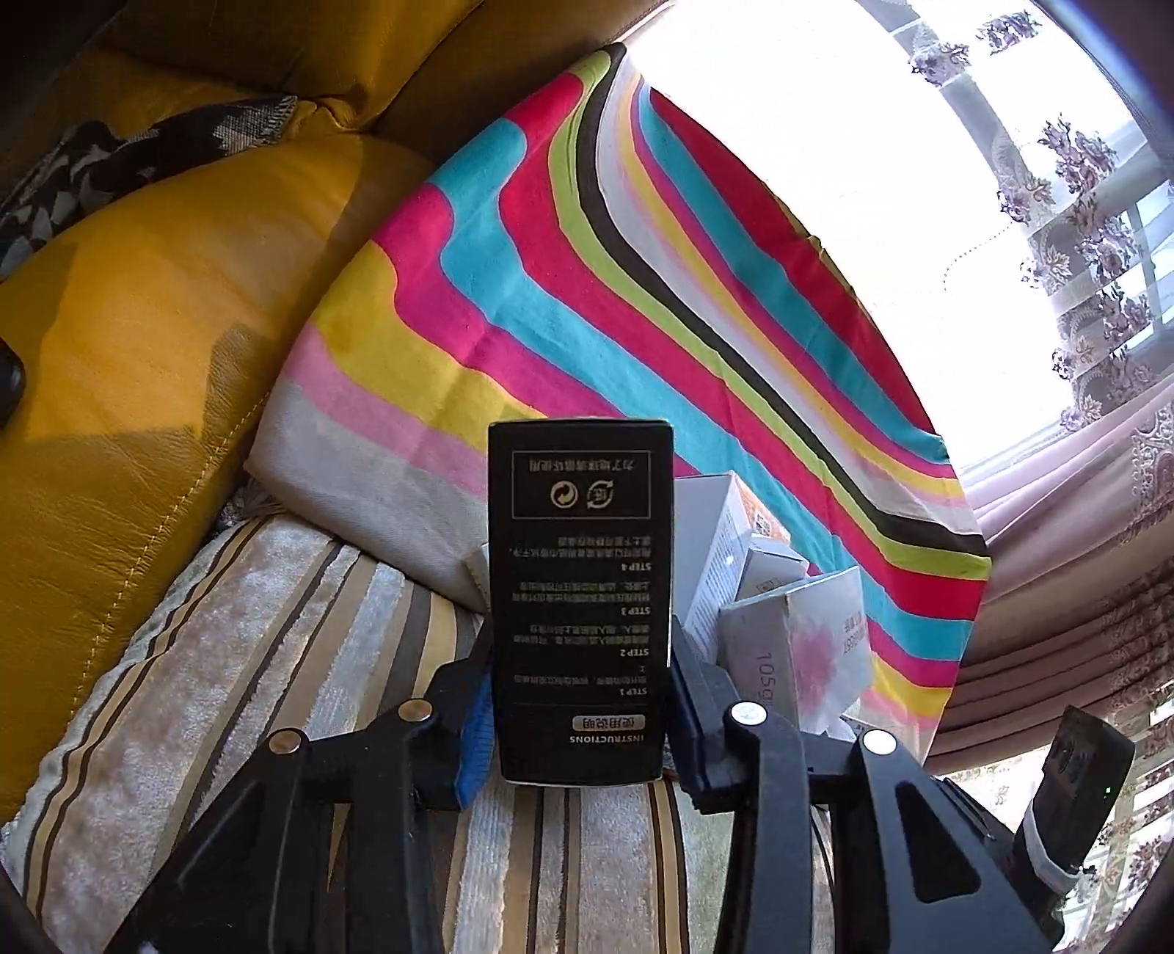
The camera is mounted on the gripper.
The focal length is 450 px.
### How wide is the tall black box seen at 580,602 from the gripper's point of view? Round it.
4 cm

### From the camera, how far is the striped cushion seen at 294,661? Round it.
10 cm

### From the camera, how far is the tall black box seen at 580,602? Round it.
9 cm

